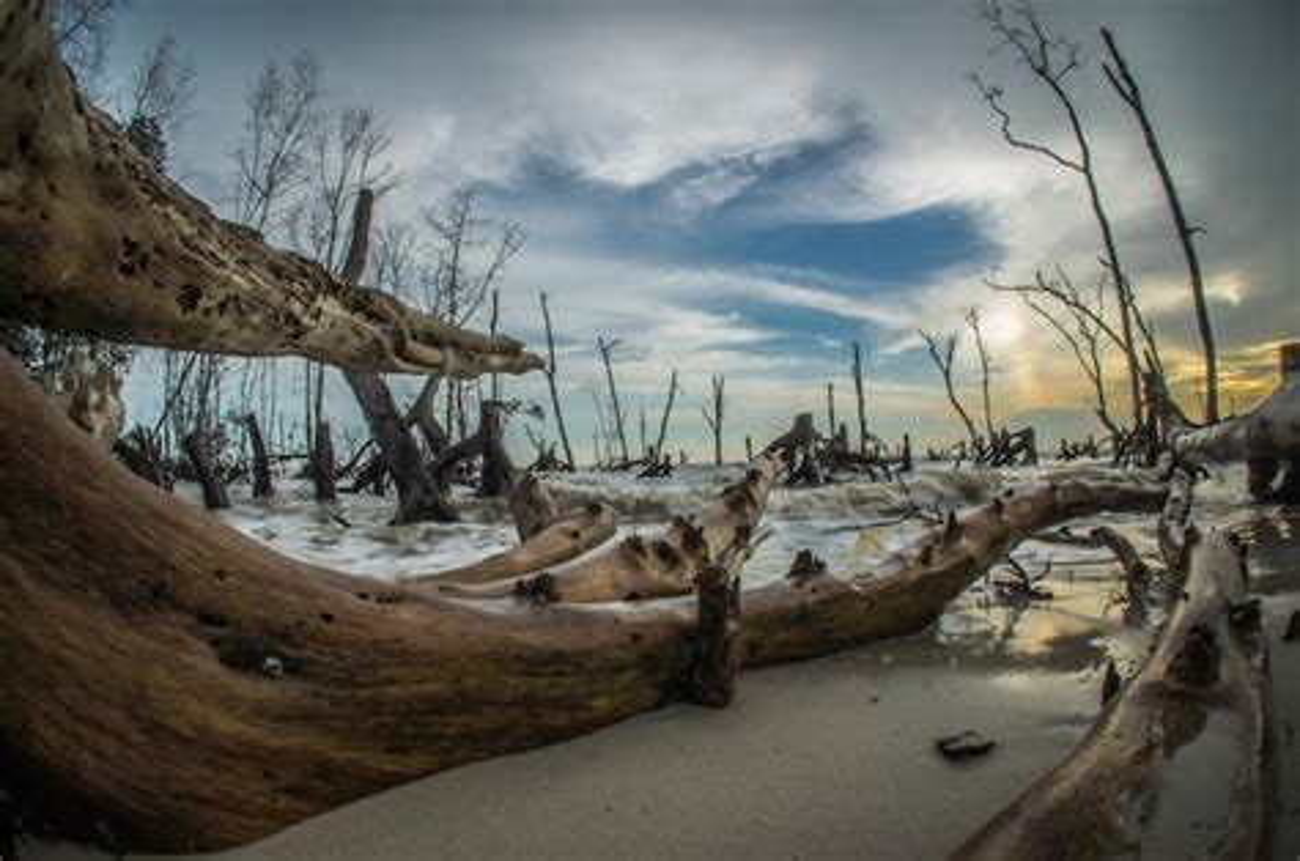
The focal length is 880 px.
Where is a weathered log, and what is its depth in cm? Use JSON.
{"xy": [911, 574], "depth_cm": 342.6}
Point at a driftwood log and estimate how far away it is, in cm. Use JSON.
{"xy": [656, 549], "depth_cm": 349.8}
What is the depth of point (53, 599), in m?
1.83
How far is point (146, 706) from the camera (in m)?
1.86
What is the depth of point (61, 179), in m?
2.14
